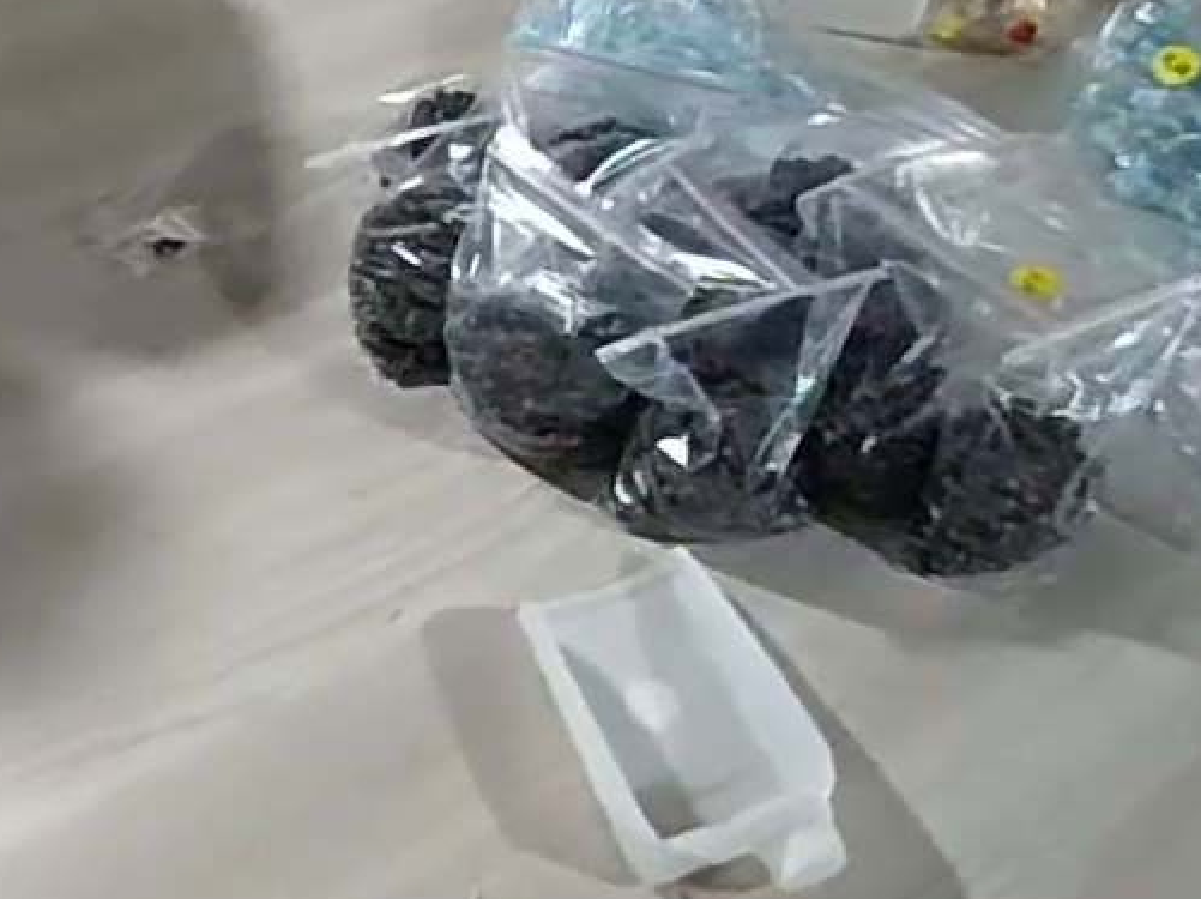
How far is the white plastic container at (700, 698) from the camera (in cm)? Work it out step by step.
Edges: (653, 561), (798, 891)
Actual size: about 18.3 cm
Size in the image = sqrt((798 - 653)^2 + (891 - 561)^2) = 360 px
Focal length: about 1480 px
Distance from the camera = focal length * actual size / size in the image = 1480 * 18.3 / 360 = 75.2 cm
